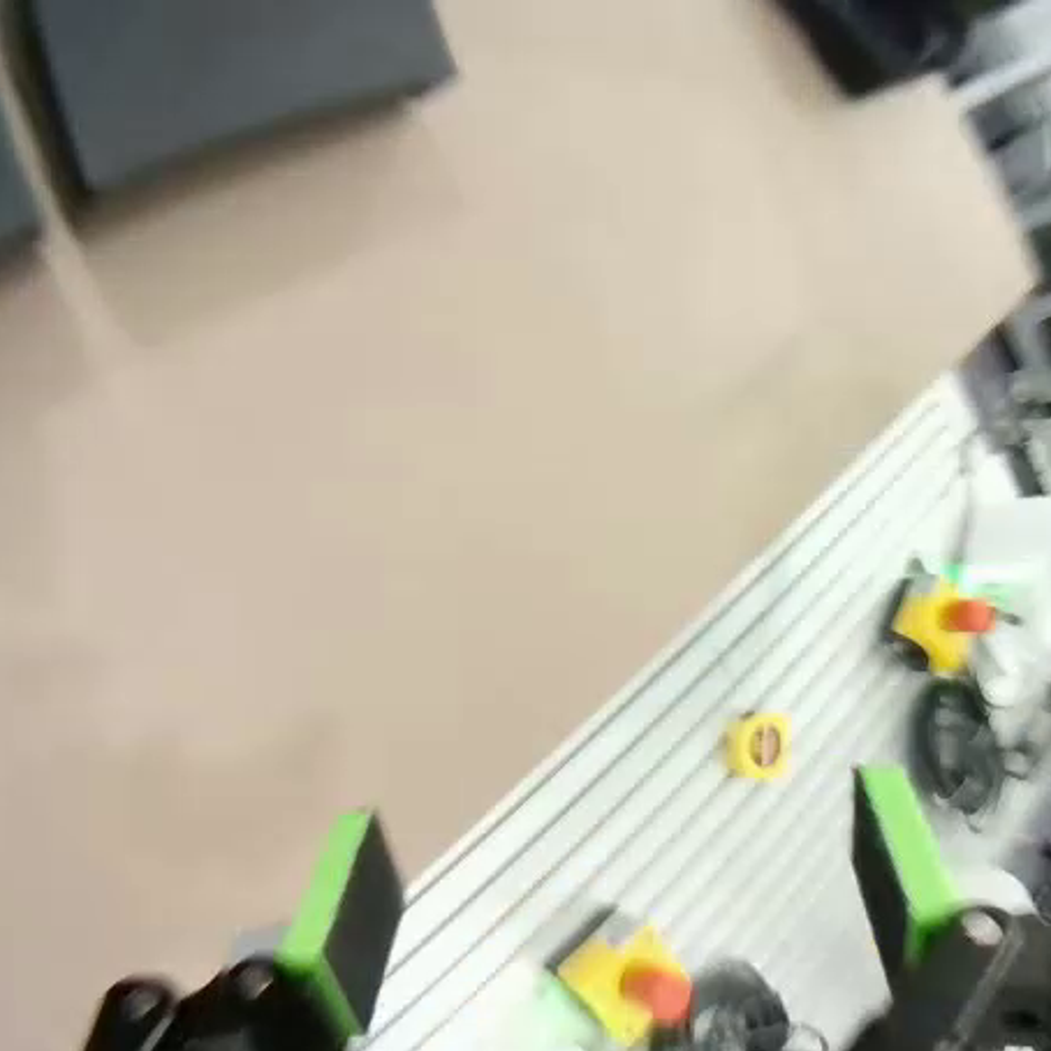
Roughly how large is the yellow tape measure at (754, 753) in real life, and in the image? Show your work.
True size: about 5.8 cm
Endpoints: (753, 778), (758, 711)
Size in the image = sqrt((758 - 753)^2 + (778 - 711)^2) = 67 px
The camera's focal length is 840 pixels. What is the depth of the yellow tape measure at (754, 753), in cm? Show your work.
Distance from the camera = focal length * true size / size in the image = 840 * 5.8 / 67 = 72.7 cm
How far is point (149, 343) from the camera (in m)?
0.364
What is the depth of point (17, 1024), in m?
0.284
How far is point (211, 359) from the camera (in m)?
0.382
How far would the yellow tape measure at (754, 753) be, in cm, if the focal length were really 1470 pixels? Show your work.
Distance from the camera = focal length * true size / size in the image = 1470 * 5.8 / 67 = 127.3 cm
